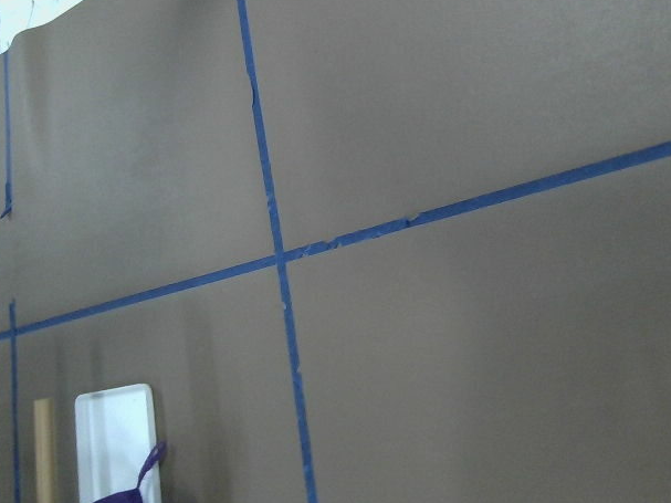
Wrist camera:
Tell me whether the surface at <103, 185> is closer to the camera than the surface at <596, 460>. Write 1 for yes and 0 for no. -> 0
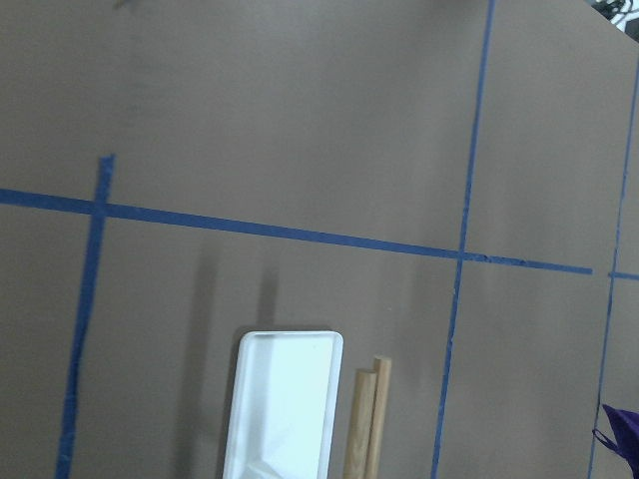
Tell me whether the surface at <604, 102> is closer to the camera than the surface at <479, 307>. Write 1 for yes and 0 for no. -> 0
